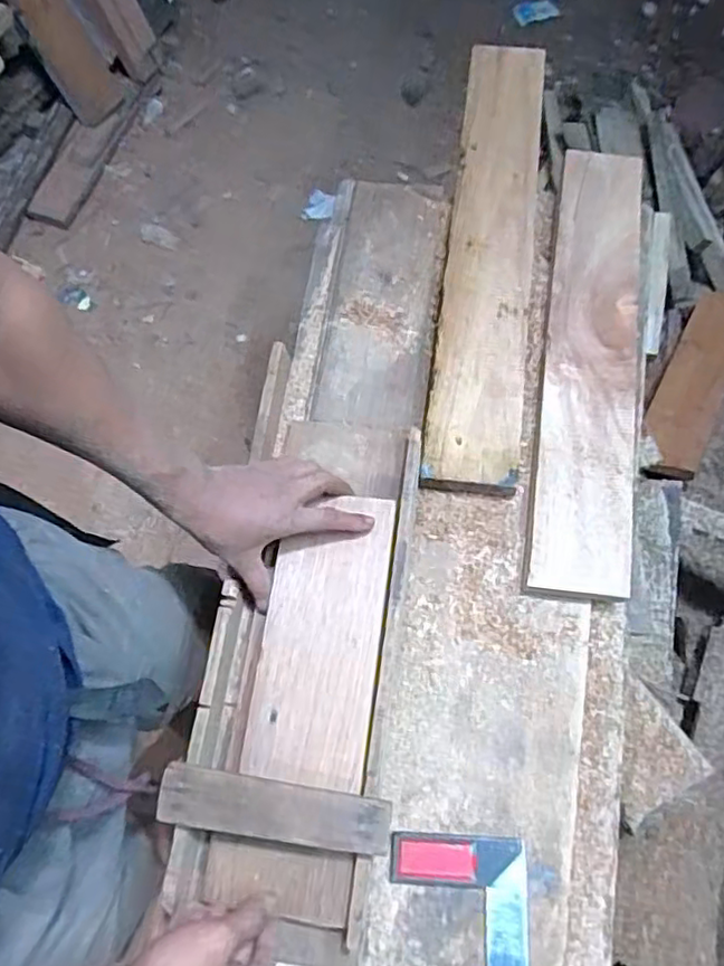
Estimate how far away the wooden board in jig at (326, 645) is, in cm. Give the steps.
Opposite edges: (341, 498), (302, 786)
Physical size ~ 26.5 cm
Size in pixels = sqrt((341 - 302)**2 + (786 - 498)**2) = 291 px
Focal length ~ 700 px
Depth = focal length * physical size / size in pixels = 700 * 26.5 / 291 = 63.7 cm
